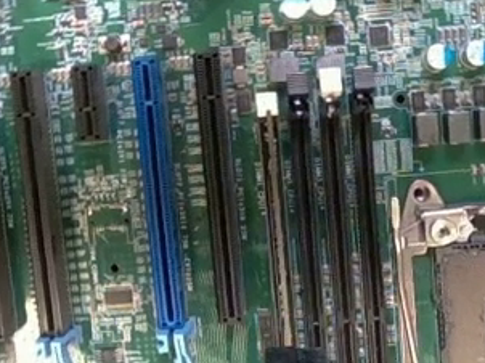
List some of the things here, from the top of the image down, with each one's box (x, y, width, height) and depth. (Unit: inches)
- black RAM slot: [194, 51, 50, 272], 8.1 in
- blue PCIe slot: [132, 56, 56, 278], 8.2 in
- black expansion slot: [11, 72, 60, 264], 8.3 in
- black RAM slot: [259, 114, 36, 233], 7.0 in

